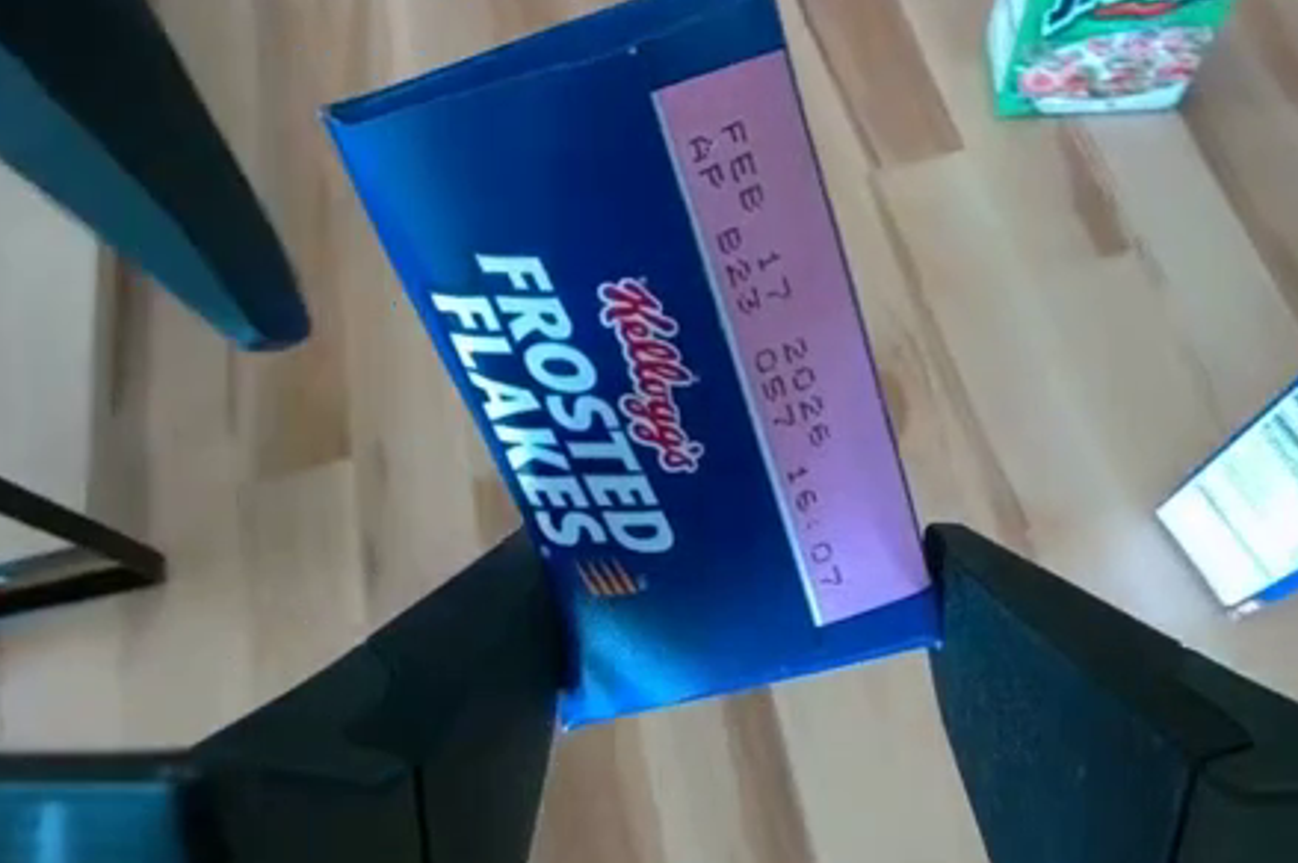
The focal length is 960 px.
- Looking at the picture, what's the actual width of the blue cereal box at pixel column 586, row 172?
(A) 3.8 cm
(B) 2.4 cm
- (A)
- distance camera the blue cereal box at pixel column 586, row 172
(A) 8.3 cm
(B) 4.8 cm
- (A)
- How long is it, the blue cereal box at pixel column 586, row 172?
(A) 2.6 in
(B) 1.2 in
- (A)
